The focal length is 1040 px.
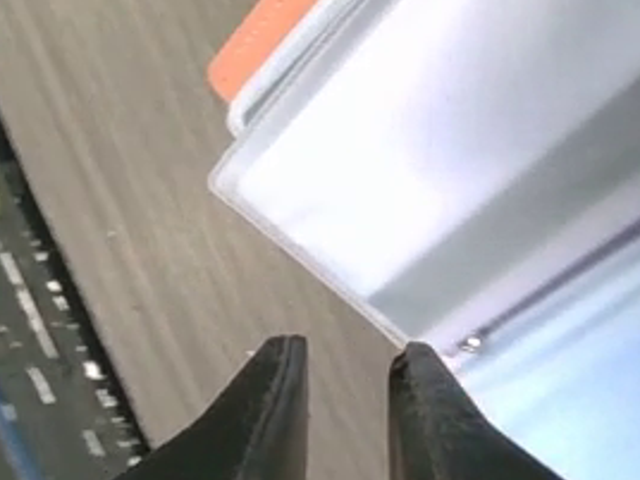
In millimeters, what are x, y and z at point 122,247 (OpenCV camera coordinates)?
(-53, 2, 281)

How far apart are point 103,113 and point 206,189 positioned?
3.8 centimetres

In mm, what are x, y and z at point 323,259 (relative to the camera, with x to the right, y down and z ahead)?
(1, 4, 208)

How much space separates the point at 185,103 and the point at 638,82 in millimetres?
122

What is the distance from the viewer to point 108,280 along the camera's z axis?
11.45 inches

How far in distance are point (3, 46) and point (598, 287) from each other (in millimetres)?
182

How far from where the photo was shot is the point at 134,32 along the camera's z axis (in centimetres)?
25.1

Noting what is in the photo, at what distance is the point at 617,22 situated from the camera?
0.155m

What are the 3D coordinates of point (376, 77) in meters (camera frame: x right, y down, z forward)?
(0.010, -0.028, 0.178)

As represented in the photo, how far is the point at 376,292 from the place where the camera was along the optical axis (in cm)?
20.7

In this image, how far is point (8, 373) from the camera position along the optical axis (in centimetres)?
34.1

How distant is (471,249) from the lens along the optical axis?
0.623ft

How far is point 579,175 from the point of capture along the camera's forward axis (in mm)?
171

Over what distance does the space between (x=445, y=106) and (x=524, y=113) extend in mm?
14

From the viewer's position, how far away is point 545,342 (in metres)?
0.192

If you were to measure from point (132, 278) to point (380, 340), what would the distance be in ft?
0.272

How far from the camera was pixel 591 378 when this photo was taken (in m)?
0.191
